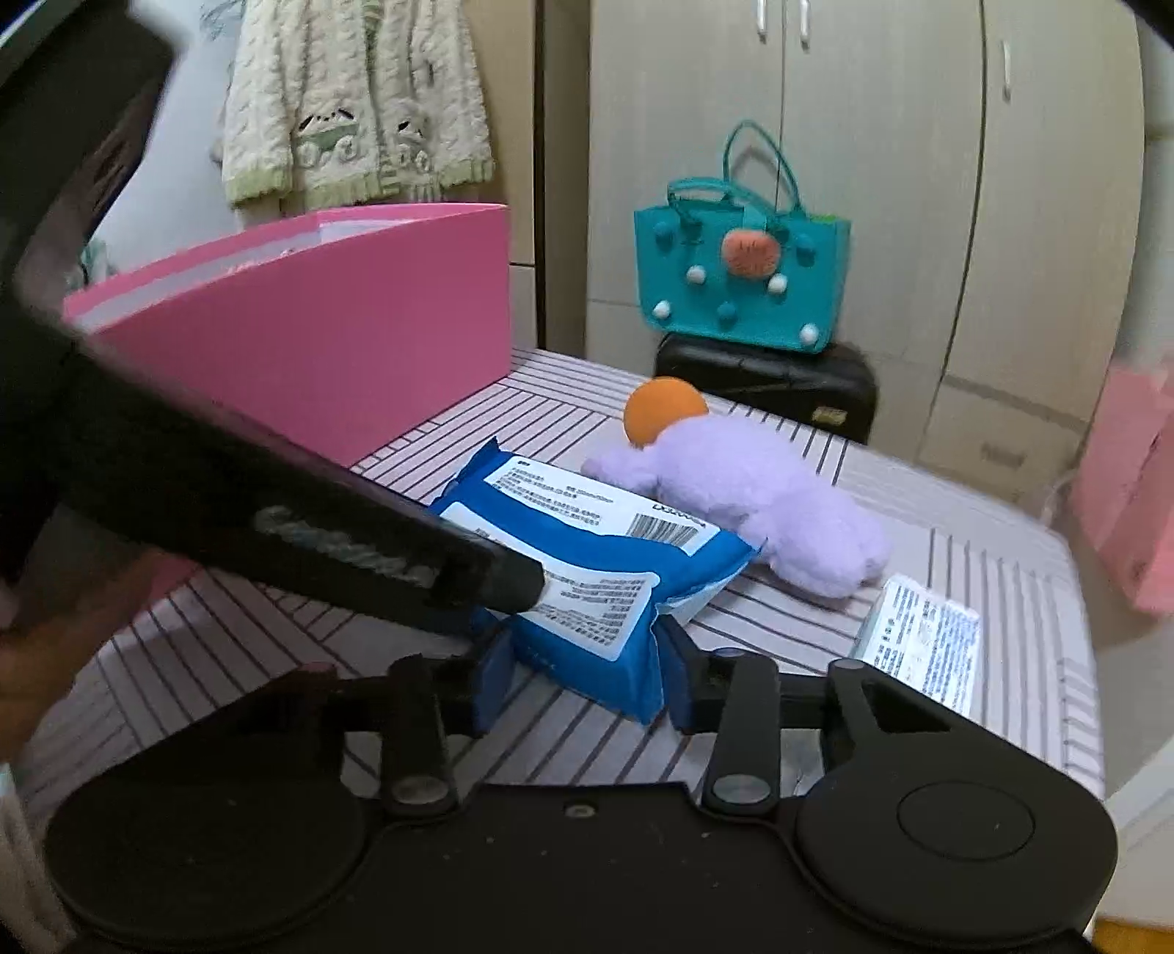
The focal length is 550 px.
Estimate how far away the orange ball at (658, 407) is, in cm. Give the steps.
True size ≈ 3.8 cm
Edge pixels: (624, 426), (694, 388)
Size in pixels = √((694 − 624)² + (426 − 388)²) = 80 px
Distance from the camera = focal length × true size ÷ size in pixels = 550 × 3.8 ÷ 80 = 26.1 cm
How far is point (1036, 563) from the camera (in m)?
0.205
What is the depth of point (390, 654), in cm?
16.6
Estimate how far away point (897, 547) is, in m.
0.214
